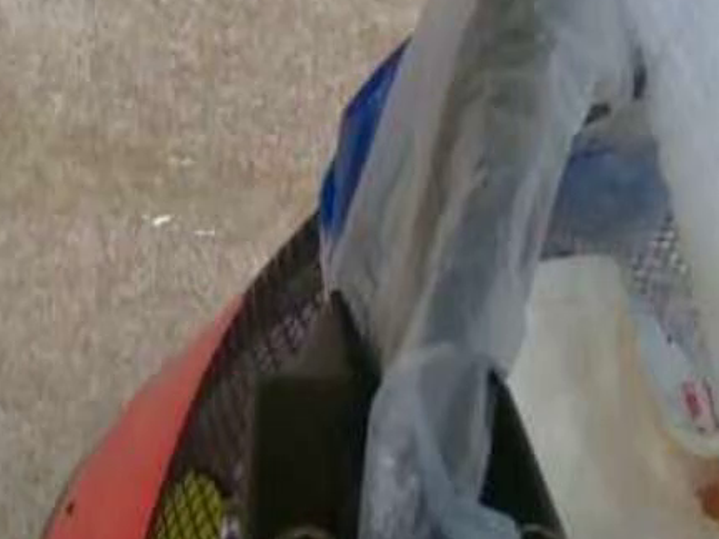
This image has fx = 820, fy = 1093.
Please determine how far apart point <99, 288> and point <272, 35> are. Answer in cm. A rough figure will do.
Approximately 18 cm.
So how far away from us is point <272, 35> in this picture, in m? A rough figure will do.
Approximately 0.51 m.
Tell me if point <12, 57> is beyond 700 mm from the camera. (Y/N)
N.
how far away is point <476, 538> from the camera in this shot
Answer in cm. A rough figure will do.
Approximately 10 cm.
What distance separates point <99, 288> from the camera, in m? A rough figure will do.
Approximately 0.40 m.
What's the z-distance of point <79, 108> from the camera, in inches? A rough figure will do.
Approximately 17 in.
